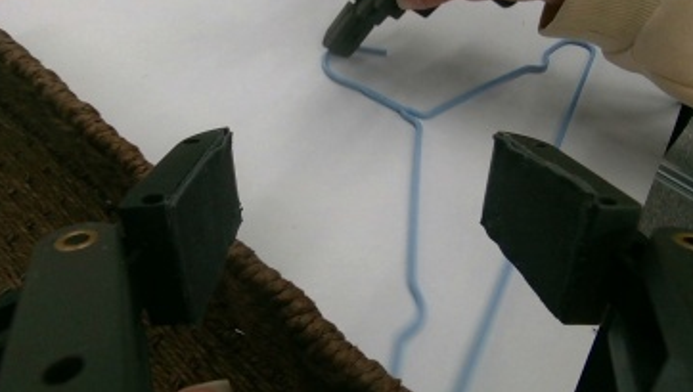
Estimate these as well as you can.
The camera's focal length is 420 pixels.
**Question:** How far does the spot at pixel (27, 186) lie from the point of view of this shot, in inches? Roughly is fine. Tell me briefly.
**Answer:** The distance from the camera to the spot at pixel (27, 186) is 10 in.

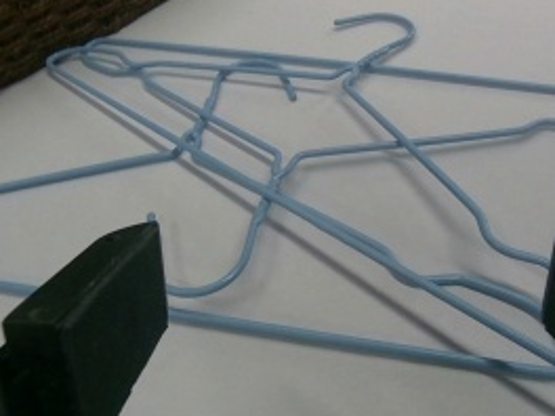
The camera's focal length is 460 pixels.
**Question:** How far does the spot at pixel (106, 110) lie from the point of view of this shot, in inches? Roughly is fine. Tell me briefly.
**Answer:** The distance from the camera to the spot at pixel (106, 110) is 12 in.

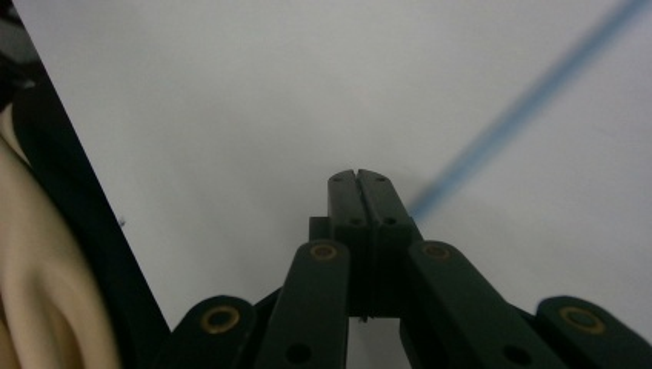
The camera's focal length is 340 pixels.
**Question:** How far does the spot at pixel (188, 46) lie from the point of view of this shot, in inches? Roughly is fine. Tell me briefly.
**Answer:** The distance from the camera to the spot at pixel (188, 46) is 6 in.

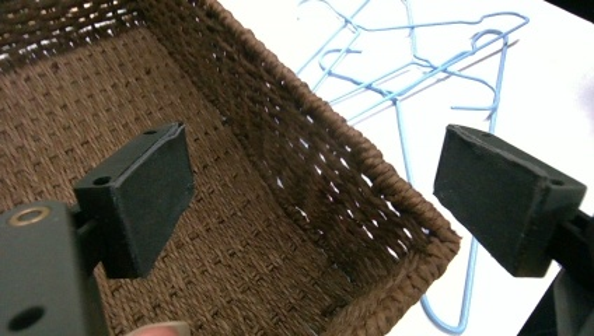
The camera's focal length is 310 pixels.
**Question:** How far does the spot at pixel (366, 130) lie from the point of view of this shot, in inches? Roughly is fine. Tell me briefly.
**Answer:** The distance from the camera to the spot at pixel (366, 130) is 12 in.

